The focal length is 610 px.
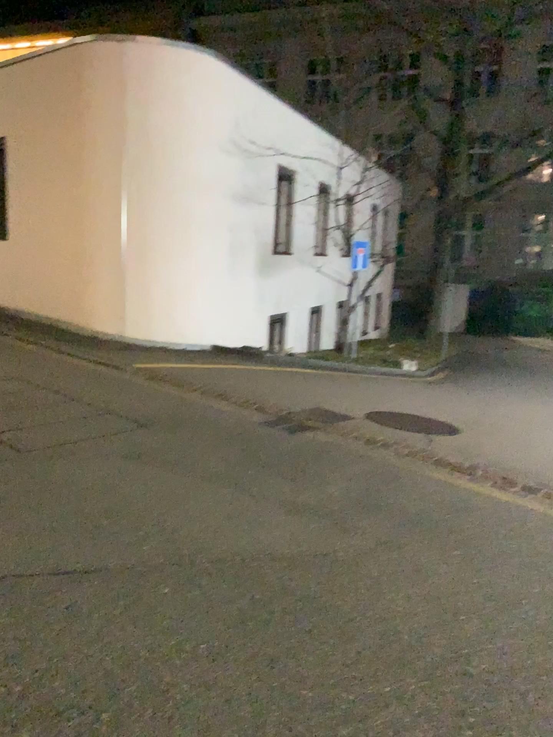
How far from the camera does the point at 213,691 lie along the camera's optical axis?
2.25m

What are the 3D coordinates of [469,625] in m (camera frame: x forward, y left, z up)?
(2.85, -0.90, -1.23)

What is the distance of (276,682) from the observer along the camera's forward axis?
7.64 ft

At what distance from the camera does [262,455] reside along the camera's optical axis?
4930mm

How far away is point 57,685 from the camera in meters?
2.21

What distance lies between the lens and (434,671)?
2496 mm

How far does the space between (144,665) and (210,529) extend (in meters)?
1.21

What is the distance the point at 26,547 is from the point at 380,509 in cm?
218

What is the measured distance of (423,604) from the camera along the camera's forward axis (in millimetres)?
2973

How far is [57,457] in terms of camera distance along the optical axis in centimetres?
438

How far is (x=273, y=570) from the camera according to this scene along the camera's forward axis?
3.17 meters

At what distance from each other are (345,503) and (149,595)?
5.49 ft

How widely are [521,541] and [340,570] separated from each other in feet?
4.31

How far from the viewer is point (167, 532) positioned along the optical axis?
11.3 feet

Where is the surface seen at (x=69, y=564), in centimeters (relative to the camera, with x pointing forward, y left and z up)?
(302, 102, -101)

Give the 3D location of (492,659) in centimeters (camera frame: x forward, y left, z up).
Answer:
(261, -93, -127)
